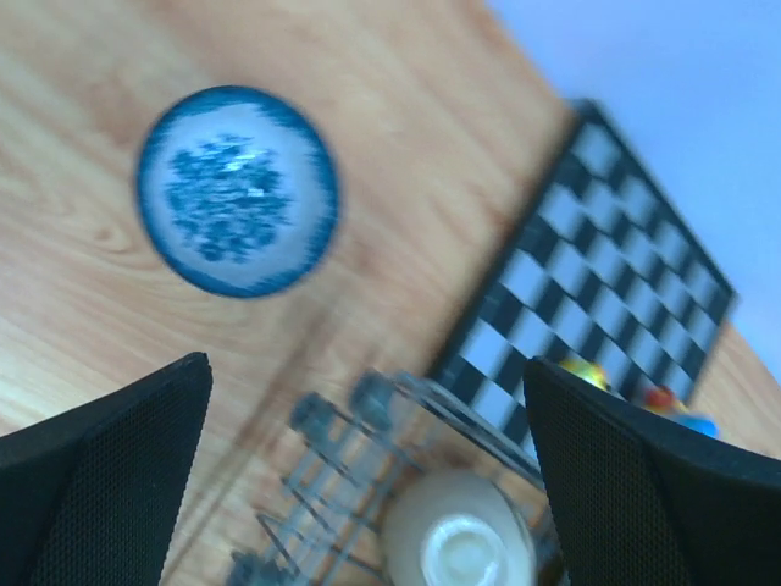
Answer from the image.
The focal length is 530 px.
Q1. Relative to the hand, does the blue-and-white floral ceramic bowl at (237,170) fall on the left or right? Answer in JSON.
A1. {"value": "left"}

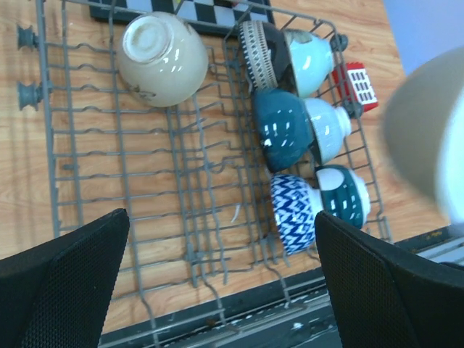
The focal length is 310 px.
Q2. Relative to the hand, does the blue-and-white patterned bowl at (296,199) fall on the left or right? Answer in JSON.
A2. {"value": "right"}

